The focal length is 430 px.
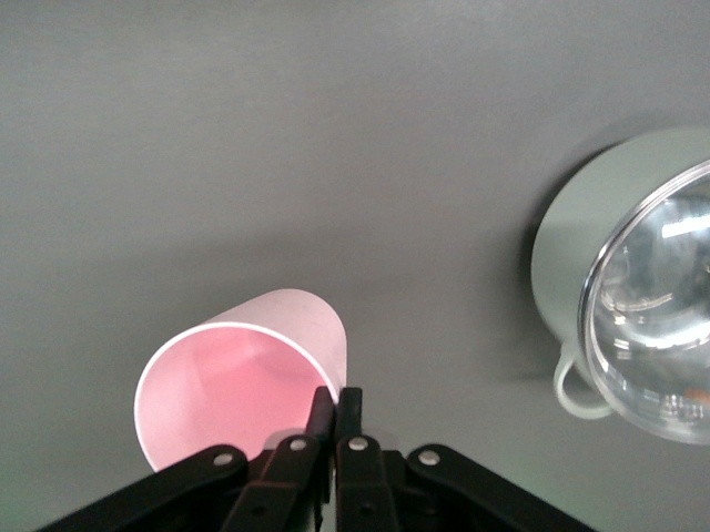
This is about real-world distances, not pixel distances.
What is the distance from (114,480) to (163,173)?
449 mm

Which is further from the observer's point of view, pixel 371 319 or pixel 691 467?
pixel 691 467

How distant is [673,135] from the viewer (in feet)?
1.198

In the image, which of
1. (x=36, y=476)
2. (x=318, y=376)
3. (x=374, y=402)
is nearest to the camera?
(x=318, y=376)

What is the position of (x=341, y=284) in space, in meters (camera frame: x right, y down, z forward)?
(-0.019, 0.018, 0.476)

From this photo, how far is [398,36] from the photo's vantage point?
384 mm

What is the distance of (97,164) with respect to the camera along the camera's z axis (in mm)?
436

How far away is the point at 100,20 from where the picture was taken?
387 millimetres

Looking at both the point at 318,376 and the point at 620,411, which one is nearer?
the point at 318,376

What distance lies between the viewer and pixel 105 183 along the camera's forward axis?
44.3 cm

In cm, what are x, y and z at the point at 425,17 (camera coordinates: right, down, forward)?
(6.0, -22.2, 37.8)

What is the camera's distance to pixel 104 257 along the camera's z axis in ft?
1.553

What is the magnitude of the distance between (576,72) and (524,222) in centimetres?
14.5

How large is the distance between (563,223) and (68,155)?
48.8 cm

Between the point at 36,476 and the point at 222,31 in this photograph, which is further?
the point at 36,476

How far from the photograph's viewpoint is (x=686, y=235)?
0.393 m

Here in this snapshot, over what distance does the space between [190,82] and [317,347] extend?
35.4 cm

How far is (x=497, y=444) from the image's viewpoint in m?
0.554

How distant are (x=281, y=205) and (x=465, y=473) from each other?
37.5 cm

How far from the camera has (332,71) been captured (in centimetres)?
39.7

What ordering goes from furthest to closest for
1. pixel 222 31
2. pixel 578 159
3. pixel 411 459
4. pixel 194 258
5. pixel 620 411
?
pixel 194 258 > pixel 578 159 > pixel 222 31 > pixel 620 411 > pixel 411 459

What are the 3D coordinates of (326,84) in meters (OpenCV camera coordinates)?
(-0.029, -0.172, 0.401)

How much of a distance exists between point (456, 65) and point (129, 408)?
55.6 cm
